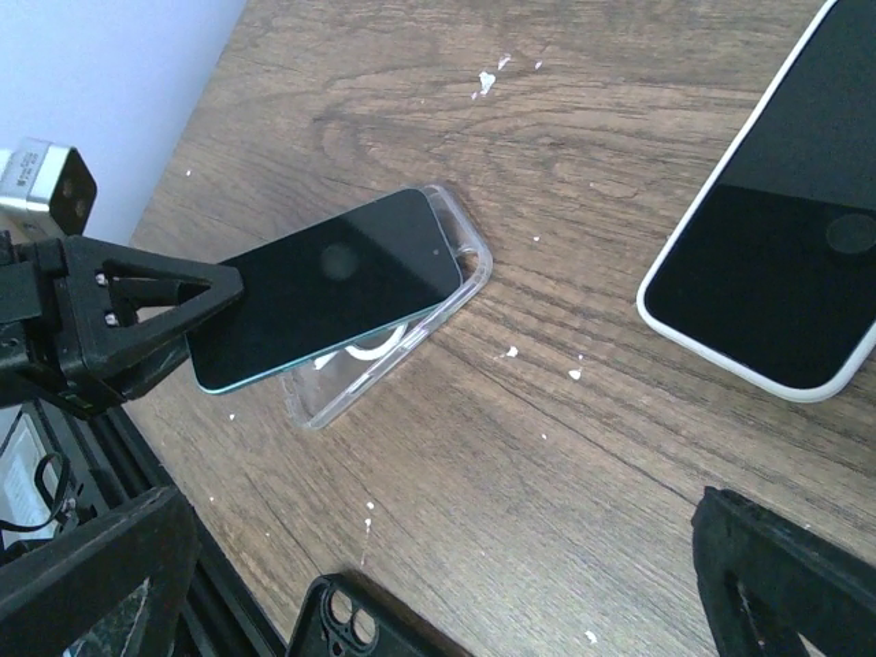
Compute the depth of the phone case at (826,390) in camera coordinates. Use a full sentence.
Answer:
Measured from the camera, the phone case at (826,390) is 17.1 cm away.
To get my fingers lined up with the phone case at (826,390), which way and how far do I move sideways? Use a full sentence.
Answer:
The left-right offset of the phone case at (826,390) with respect to the end effector is 12.4 cm right.
